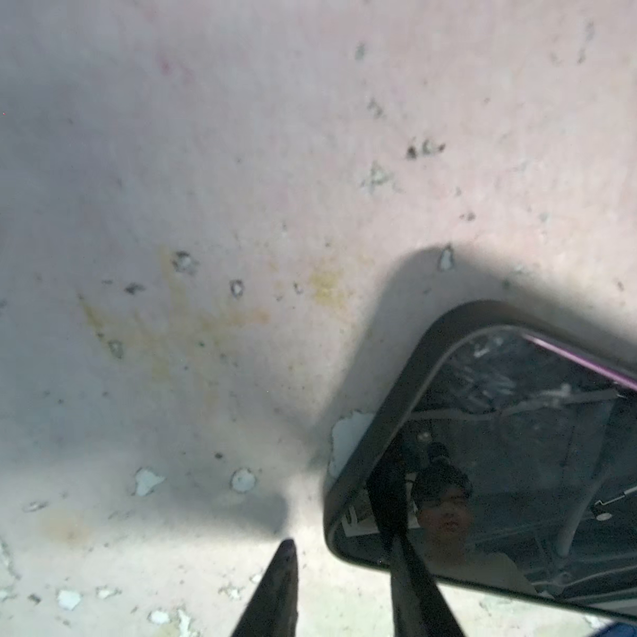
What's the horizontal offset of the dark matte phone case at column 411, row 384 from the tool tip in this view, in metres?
Right: 0.017 metres

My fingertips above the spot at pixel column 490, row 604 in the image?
Yes

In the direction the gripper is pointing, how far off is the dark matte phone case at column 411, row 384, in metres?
0.007 metres

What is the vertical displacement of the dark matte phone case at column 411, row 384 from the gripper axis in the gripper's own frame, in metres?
Up: 0.044 metres

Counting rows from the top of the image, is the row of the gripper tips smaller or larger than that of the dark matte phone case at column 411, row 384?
Larger

